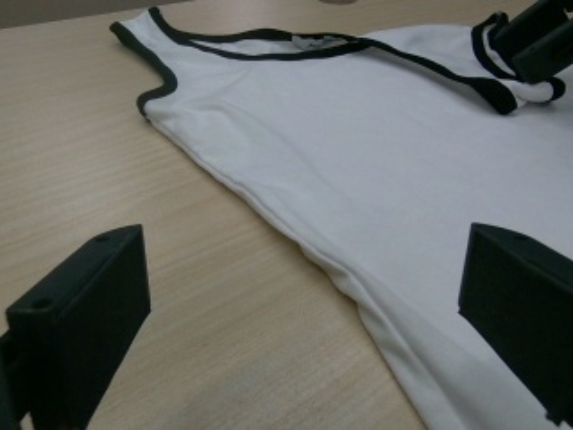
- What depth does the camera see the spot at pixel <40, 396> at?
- 61 millimetres, roughly.
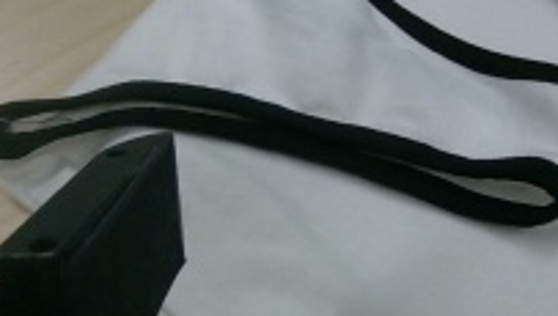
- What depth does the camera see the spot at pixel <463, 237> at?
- 162 millimetres, roughly.
